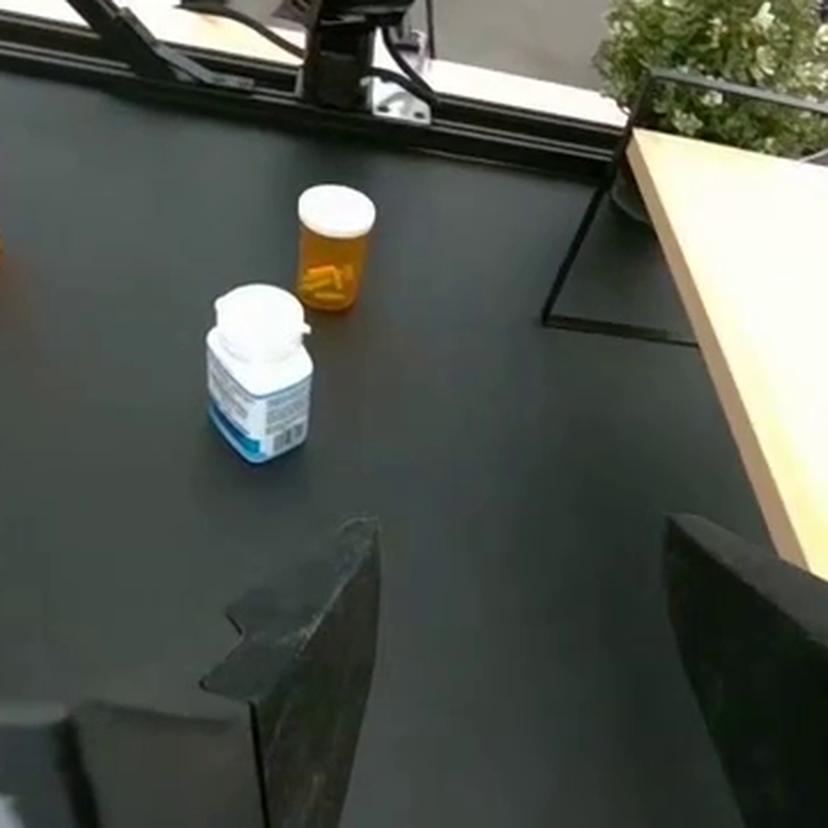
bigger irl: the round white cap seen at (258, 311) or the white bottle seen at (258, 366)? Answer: The white bottle.
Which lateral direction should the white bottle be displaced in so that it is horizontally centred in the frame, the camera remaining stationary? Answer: Right.
